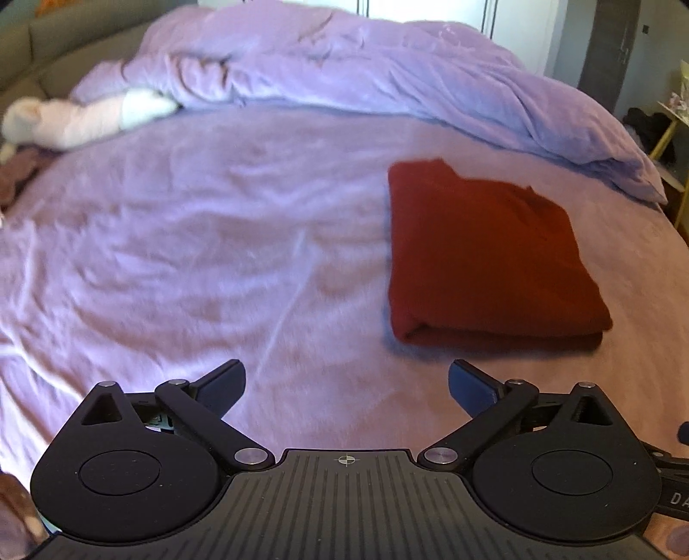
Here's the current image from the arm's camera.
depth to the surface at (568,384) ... 23.6 cm
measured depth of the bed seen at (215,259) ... 33.8 cm
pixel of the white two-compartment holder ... White two-compartment holder not found
